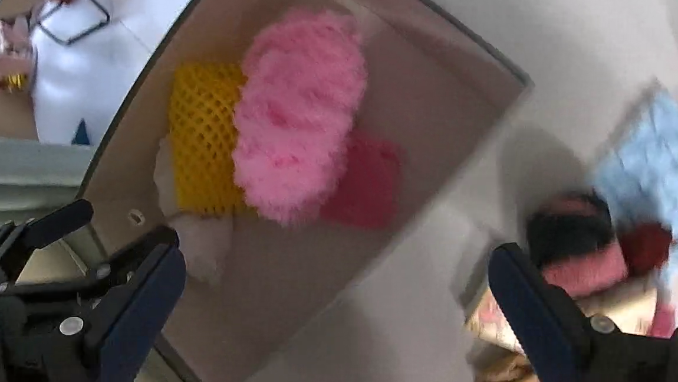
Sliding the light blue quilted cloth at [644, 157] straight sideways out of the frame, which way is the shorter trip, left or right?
Right.
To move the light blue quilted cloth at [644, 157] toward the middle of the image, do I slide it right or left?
Left.
